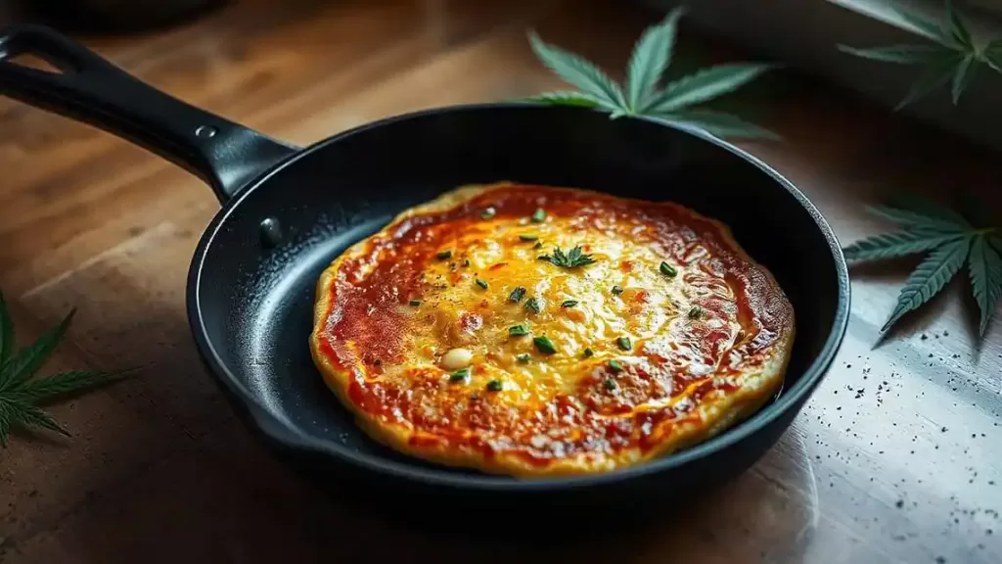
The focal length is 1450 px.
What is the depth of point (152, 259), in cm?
70.7
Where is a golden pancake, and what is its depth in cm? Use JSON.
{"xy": [550, 332], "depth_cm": 59.6}
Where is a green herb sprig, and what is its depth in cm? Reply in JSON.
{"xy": [649, 80], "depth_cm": 75.0}
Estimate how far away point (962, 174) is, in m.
0.726
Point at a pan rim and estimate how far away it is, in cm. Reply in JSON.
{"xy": [507, 484], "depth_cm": 49.1}
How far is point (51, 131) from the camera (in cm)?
81.2
